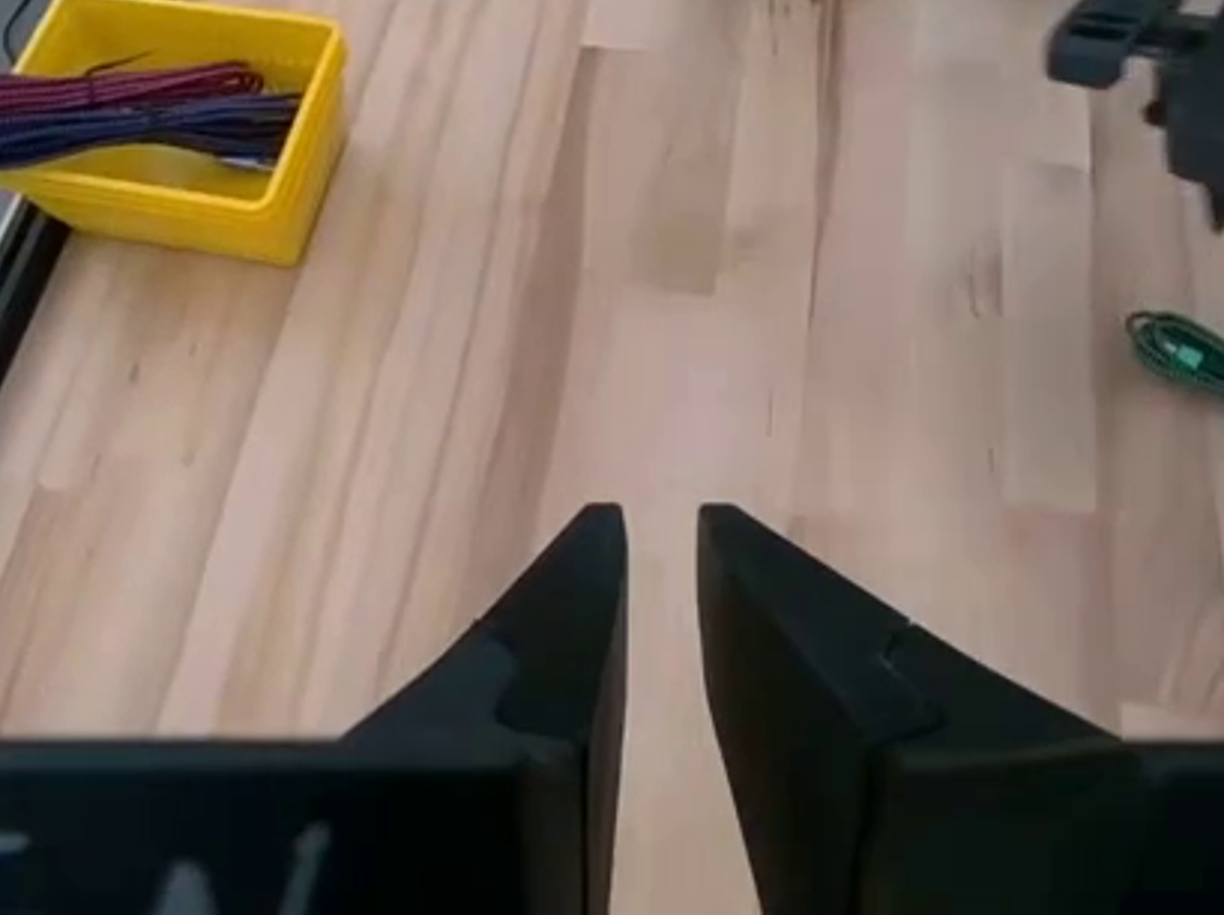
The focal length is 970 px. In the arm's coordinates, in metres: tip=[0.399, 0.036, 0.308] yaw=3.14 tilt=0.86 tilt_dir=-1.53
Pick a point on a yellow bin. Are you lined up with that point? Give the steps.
Yellow bin: at (160, 195)
Spot straight below the gripper: (645, 819)
Error right in the picture: about -0.212 m
Error up in the picture: about 0.253 m
Picture right, in the arm's axes = (cos(yaw), sin(yaw)) = (cos(3.14), sin(3.14)) = (-1.000, 0.002)
Picture up, in the arm's axes = (-sin(yaw), cos(yaw)) = (-0.002, -1.000)
Move = error right * picture right + error up * picture up = -0.212 * (-1.000, 0.002) + 0.253 * (-0.002, -1.000) = (0.211, -0.253) m
Goal = tip + move = (0.399, 0.036) + (0.211, -0.253) = (0.610, -0.217) m
Distance to move = sqrt(0.211^2 + (-0.253)^2) = 0.329 m
Lined up (within 0.02 m)? 0.329 >= 0.02, so no
